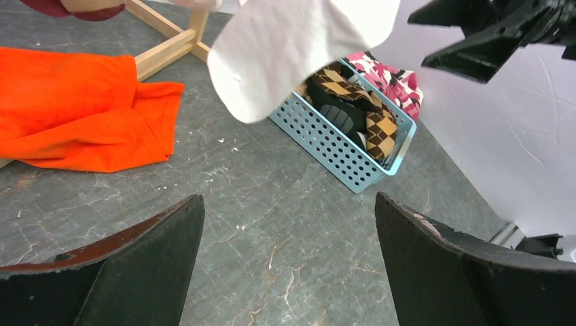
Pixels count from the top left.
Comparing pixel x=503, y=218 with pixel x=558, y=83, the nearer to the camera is pixel x=558, y=83.
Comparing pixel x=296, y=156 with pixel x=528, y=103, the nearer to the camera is pixel x=296, y=156.
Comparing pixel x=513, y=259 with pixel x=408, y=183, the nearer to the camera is pixel x=513, y=259.
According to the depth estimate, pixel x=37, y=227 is 28.5cm from the camera.
